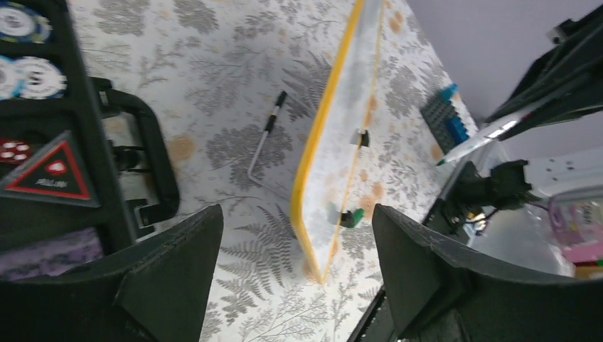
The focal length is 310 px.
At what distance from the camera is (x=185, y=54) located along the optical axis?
1.293ft

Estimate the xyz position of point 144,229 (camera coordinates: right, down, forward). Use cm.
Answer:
(-15.0, 5.3, 28.8)

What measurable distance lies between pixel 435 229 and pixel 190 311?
0.588m

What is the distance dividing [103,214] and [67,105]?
0.102 meters

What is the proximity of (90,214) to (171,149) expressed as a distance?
0.392 ft

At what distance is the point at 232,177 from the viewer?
0.393 meters

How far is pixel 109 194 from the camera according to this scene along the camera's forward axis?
27.0 cm

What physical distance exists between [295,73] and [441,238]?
0.438 m

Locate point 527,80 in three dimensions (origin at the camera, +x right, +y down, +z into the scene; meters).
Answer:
(0.180, -0.075, 0.242)

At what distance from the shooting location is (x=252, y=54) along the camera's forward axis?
45.4 centimetres

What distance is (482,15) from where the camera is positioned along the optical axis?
73.3 centimetres

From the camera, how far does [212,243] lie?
129mm

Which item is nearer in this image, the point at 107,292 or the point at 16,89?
the point at 107,292

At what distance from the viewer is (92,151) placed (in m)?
0.269

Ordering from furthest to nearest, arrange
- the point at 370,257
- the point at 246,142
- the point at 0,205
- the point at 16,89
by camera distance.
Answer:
1. the point at 370,257
2. the point at 246,142
3. the point at 16,89
4. the point at 0,205

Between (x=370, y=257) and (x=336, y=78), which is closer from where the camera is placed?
(x=336, y=78)

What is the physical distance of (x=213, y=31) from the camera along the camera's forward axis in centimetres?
42.5

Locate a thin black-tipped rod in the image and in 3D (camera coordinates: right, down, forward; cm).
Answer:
[267,131], at (-5.1, -6.1, 43.5)
